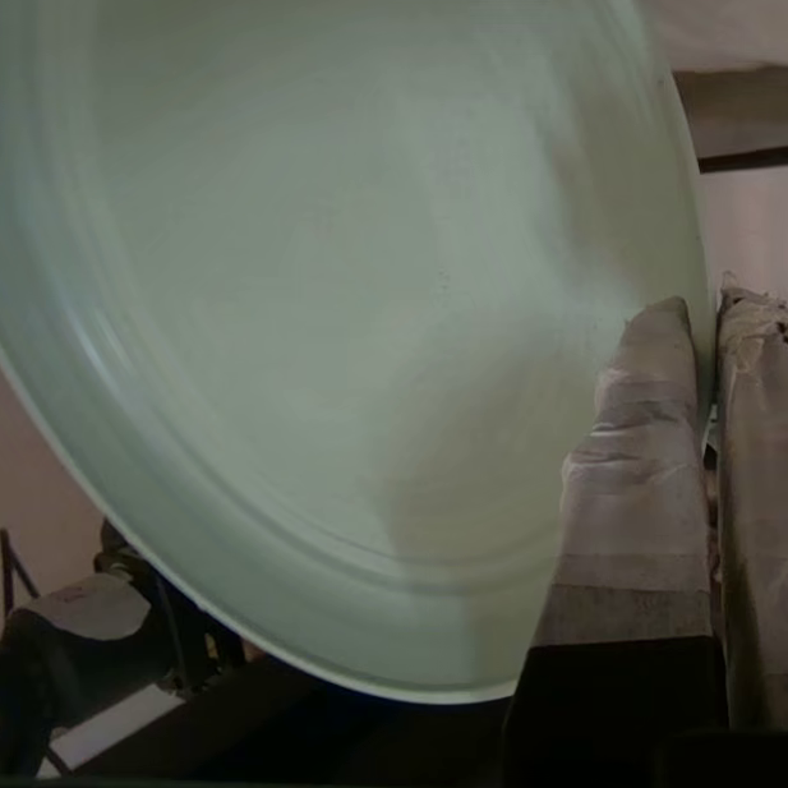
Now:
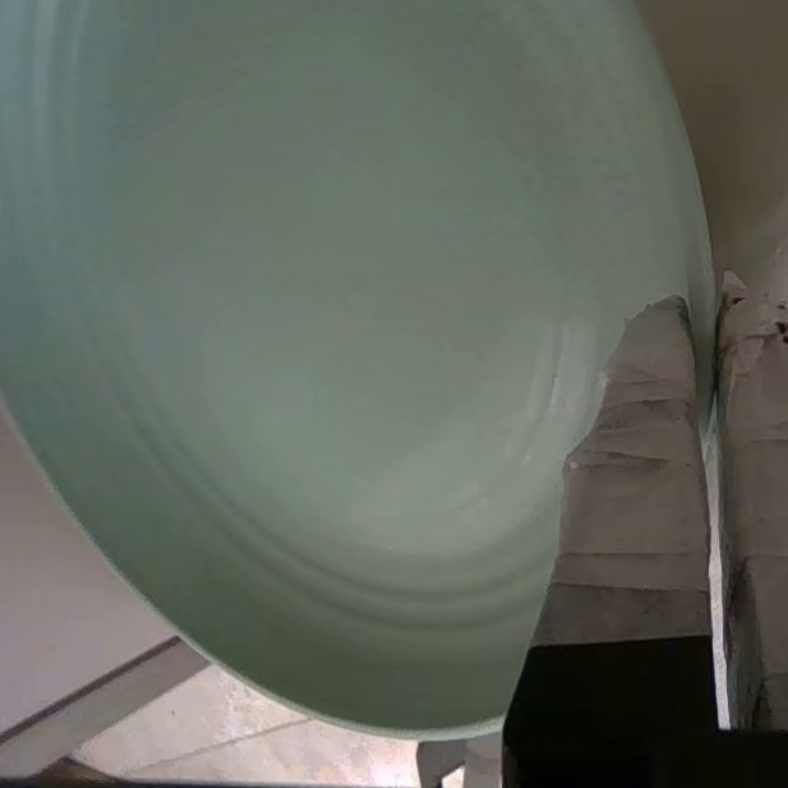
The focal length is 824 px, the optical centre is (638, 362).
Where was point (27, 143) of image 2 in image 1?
out of view
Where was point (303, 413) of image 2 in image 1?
out of view
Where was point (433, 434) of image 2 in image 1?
out of view
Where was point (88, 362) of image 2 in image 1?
out of view
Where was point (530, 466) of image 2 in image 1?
out of view
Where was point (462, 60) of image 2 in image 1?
out of view
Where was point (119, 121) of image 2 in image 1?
out of view
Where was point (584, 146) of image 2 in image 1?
out of view
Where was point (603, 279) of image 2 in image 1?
out of view
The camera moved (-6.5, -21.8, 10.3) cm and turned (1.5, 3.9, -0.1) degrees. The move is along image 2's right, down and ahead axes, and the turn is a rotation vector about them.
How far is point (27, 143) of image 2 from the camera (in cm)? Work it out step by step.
Same point in image 1: out of view, so can't triangulate
Depth ≈ 19.3 cm
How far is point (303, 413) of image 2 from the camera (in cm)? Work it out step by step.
Same point in image 1: out of view, so can't triangulate
Depth ≈ 21.0 cm
